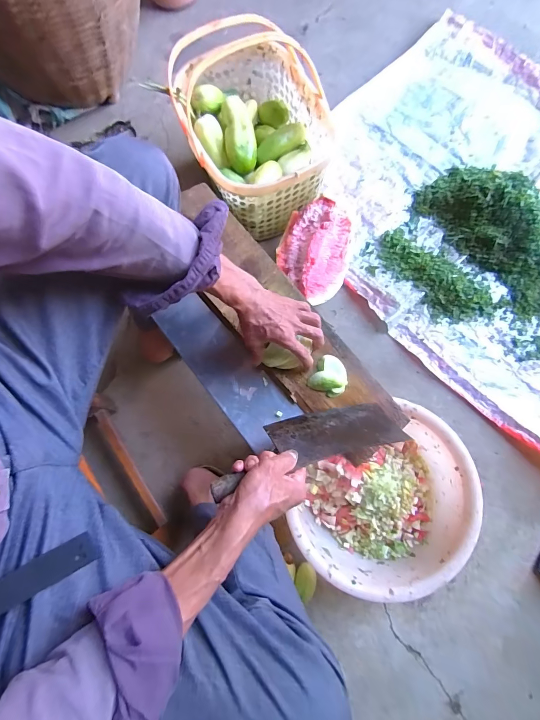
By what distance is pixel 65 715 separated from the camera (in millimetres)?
253

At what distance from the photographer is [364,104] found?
1.030 m

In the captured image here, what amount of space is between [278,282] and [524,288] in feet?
2.218

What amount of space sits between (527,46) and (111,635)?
1.824 meters

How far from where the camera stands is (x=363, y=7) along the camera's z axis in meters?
1.126

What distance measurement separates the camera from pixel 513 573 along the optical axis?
723 mm

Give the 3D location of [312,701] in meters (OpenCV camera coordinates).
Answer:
(0.039, 0.314, 0.315)

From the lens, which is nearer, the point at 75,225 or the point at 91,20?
the point at 75,225

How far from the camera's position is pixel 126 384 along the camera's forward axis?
0.849m

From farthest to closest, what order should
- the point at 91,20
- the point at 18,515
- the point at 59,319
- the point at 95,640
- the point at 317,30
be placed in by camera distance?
1. the point at 317,30
2. the point at 91,20
3. the point at 59,319
4. the point at 18,515
5. the point at 95,640

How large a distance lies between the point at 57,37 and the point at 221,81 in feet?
1.232

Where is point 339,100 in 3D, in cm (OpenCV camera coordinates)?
(21.5, -80.0, 105.9)

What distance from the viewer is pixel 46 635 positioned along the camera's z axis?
1.096 feet

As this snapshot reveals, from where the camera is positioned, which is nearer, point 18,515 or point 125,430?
point 18,515

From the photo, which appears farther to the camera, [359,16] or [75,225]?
[359,16]

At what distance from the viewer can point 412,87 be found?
1.066 meters

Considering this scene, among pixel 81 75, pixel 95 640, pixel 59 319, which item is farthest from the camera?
pixel 81 75

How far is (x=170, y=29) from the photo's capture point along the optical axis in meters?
1.097

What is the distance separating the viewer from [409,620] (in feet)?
2.352

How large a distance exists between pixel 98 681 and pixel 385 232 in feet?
3.228

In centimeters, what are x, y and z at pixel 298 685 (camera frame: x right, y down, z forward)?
(2.6, 30.6, 32.2)

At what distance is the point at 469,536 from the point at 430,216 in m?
0.783

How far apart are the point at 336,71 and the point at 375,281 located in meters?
0.722
